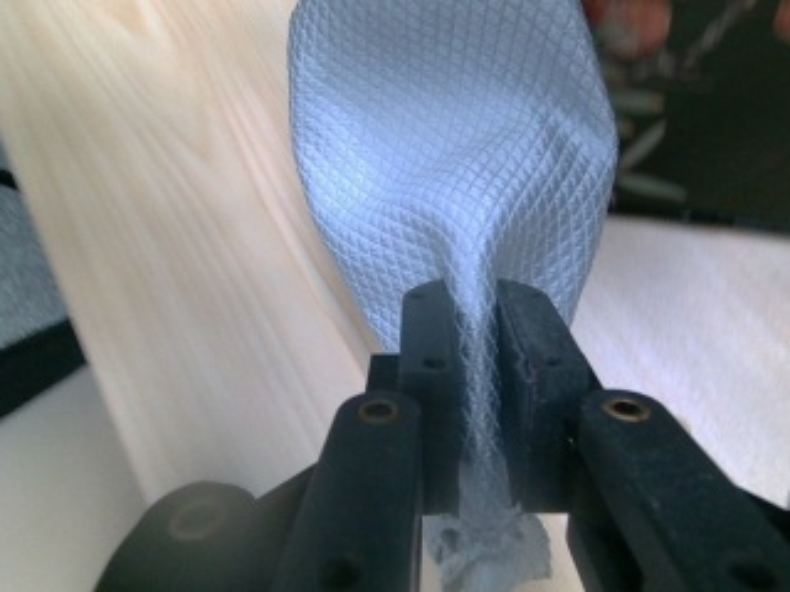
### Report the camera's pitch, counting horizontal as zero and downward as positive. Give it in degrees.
72 degrees

